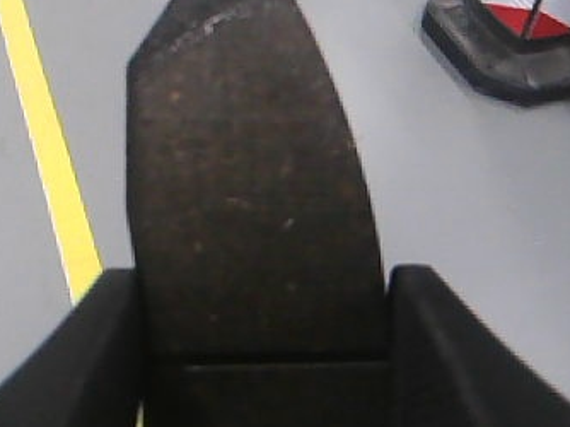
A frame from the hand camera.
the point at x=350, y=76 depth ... 170.2 cm
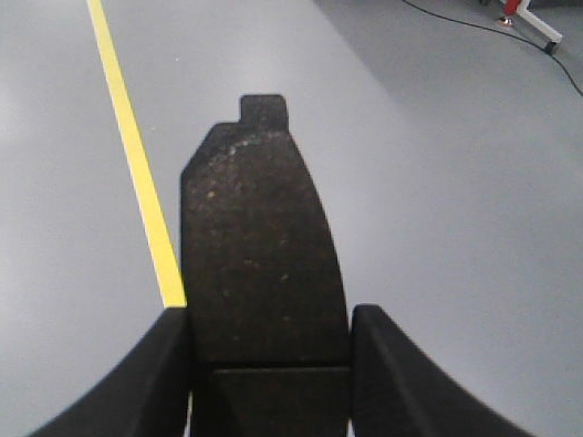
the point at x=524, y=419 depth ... 121.9 cm
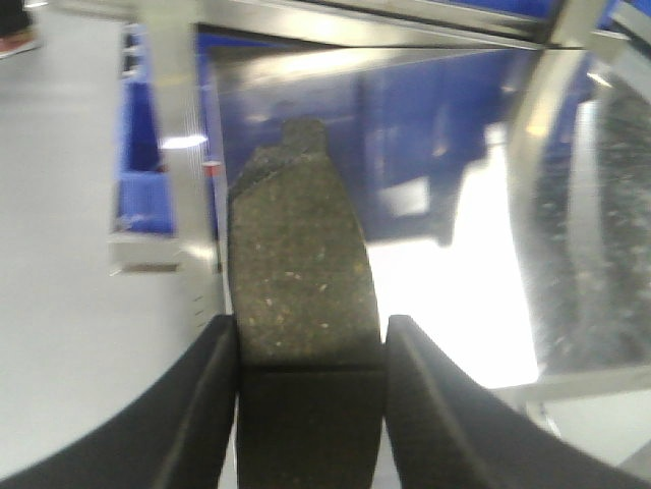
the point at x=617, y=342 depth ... 41.1 cm
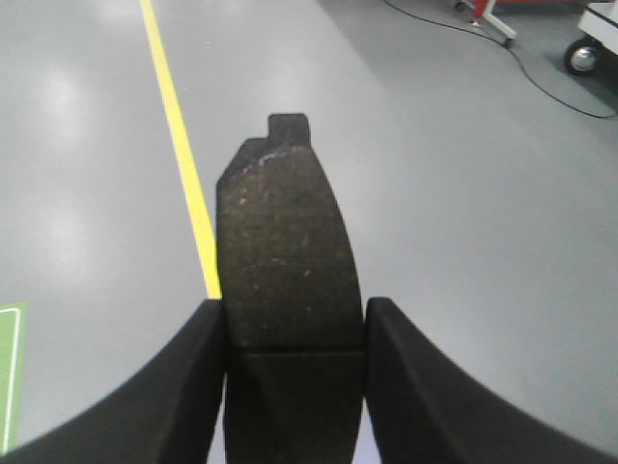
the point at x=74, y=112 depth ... 186.9 cm
